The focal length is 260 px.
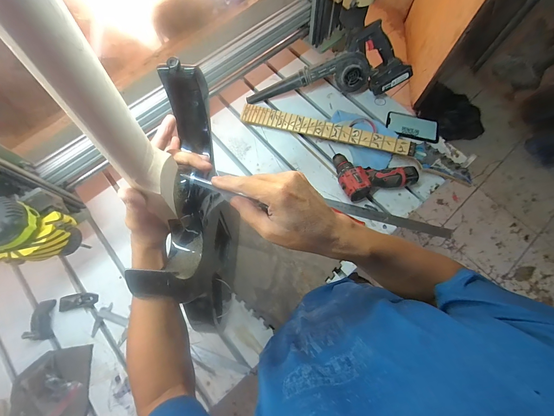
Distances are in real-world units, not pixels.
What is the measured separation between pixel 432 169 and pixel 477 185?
104.8 cm

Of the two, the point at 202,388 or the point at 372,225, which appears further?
the point at 372,225

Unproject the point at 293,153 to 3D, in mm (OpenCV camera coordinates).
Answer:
(47, -160, 758)

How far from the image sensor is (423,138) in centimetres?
75.8

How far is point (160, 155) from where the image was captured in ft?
0.942

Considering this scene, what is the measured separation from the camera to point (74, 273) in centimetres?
65.4

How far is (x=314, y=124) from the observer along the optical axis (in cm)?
74.2

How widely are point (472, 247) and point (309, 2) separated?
144.6 centimetres

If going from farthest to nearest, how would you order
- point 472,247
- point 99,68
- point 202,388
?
point 472,247 → point 202,388 → point 99,68

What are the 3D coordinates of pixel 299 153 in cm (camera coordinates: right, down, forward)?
(6.6, -15.9, 75.9)

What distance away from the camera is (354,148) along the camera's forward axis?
0.737 m

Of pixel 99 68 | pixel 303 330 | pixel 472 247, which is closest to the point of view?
pixel 99 68

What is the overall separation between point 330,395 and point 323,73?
76.4cm

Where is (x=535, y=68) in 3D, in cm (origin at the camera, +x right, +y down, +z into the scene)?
(142.9, -77.0, 142.6)

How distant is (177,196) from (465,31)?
155.4 centimetres

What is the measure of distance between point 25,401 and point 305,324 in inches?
24.36

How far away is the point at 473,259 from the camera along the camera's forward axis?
1.403 m

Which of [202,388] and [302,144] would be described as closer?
[202,388]

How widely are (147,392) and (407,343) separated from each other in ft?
1.081

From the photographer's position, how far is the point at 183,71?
29.8 centimetres

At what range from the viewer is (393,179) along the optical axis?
0.671 meters

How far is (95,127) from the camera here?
0.665 ft
